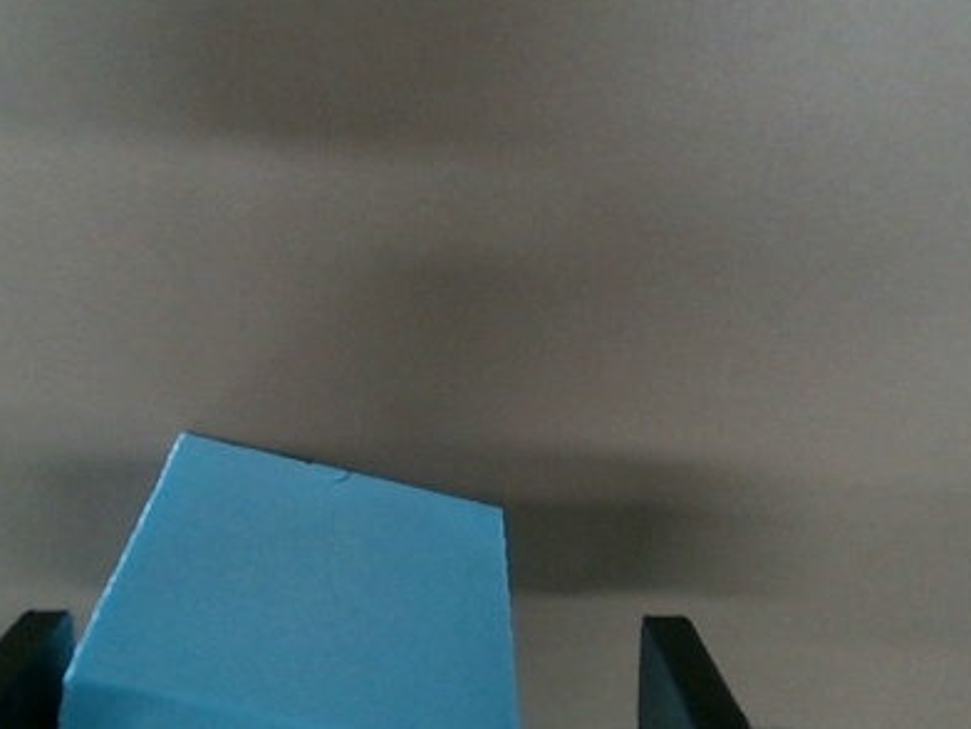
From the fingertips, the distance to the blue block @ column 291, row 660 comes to 1.4 in.
